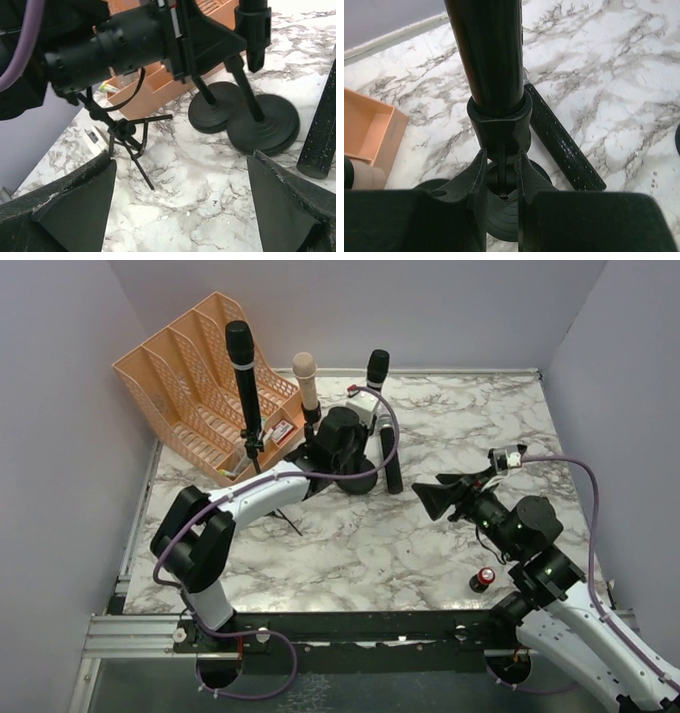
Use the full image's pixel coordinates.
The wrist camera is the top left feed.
range to the point at column 48, row 193 (centimetres): 9.4
which nearer the silver-head mic located at column 332, row 114 or the point at column 95, row 162: point at column 95, row 162
which nearer the point at column 170, row 235 or the point at column 254, row 250: point at column 254, row 250
the silver-head mic located at column 332, row 114 / the point at column 170, row 235 distance (centimetres): 28.9
Distance (the point at column 164, row 125, the point at column 215, row 43) (centimetres): 29.6
depth separation the point at column 23, row 232 to the point at column 215, row 43 (centimetres): 23.9
the point at column 164, row 125 depth value (centimetres): 58.8
the point at column 95, row 162 → the point at column 23, row 232 length (centimetres): 5.5
